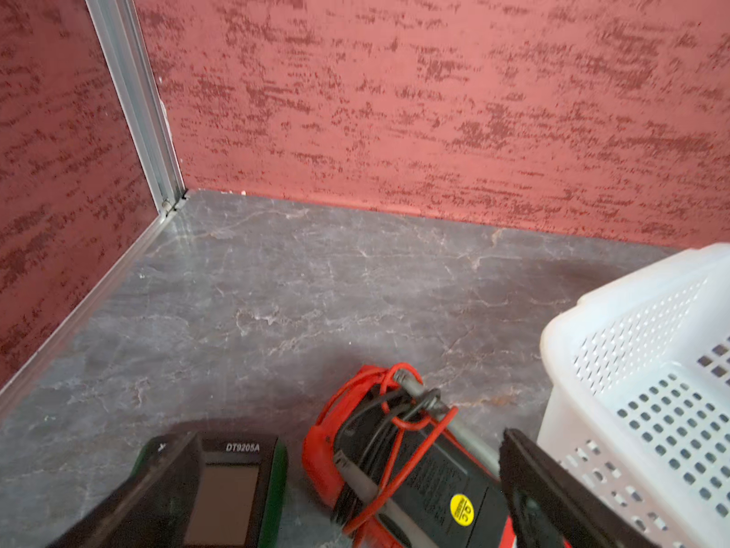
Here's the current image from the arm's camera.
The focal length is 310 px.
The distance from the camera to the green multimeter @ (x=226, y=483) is 17 cm.
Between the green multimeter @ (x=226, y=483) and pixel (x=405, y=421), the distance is 11 cm.
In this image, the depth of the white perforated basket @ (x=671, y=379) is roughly 30 cm.
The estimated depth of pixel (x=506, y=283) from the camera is 36 cm.
